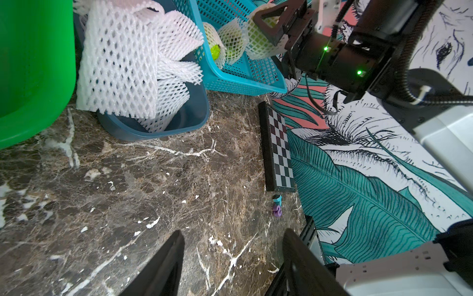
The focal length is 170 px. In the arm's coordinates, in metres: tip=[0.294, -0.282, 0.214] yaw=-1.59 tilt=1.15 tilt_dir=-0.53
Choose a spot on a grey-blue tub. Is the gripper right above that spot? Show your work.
Grey-blue tub: pixel (179, 122)
Going straight down, the gripper lands at: (120, 233)
Gap right in the image ≈ 0.049 m
Gap up in the image ≈ 0.173 m
Image right, in the arm's axes = (cos(yaw), sin(yaw)) = (cos(-1.59), sin(-1.59)) = (-0.019, -1.000)
Image up, in the arm's axes = (-sin(yaw), cos(yaw)) = (1.000, -0.019)
Move = gap right × image right + gap up × image up = 0.049 × (-0.019, -1.000) + 0.173 × (1.000, -0.019) = (0.172, -0.052) m
New position = tip + move = (0.294, -0.282) + (0.172, -0.052) = (0.466, -0.334) m
Distance to move = √(0.172² + (-0.052)²) = 0.180 m
Lined up (within 0.02 m)? 0.180 ≥ 0.02, so no
